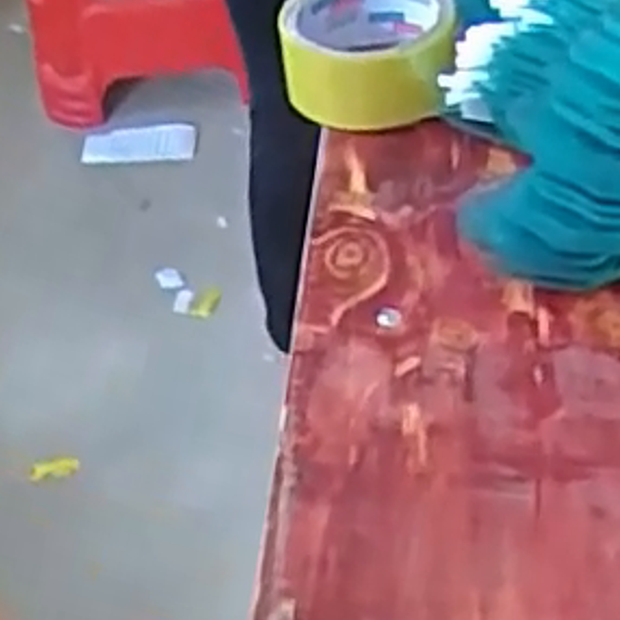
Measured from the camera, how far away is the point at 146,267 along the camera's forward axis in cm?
164.8

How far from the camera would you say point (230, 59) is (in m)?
1.749

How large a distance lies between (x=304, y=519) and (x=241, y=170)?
4.100 feet

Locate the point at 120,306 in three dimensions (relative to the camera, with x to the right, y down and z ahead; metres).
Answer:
(-0.244, -0.005, 1.666)

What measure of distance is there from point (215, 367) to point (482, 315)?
1.014m

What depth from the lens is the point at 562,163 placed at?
545 mm

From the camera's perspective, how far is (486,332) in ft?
1.811

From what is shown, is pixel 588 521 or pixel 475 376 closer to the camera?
pixel 588 521

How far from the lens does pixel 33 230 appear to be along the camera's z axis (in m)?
1.767

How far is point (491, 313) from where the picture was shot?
1.836ft

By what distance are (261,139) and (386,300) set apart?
605 millimetres

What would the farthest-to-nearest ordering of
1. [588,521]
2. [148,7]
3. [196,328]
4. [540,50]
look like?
[148,7] > [196,328] > [540,50] > [588,521]

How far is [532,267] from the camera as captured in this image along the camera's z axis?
0.570 meters

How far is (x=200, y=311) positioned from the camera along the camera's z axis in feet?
5.151

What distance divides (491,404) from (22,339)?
1331mm

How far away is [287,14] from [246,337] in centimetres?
85.3

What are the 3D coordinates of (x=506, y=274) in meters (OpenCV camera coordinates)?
(0.089, -0.016, 0.576)

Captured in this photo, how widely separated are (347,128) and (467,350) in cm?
17.2

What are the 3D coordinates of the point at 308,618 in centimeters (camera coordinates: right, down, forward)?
(0.0, 10.6, 45.1)

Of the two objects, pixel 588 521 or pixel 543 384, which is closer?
pixel 588 521

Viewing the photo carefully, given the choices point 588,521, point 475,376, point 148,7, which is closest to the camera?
point 588,521

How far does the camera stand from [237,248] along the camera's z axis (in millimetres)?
1569

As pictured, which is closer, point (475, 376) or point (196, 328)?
point (475, 376)
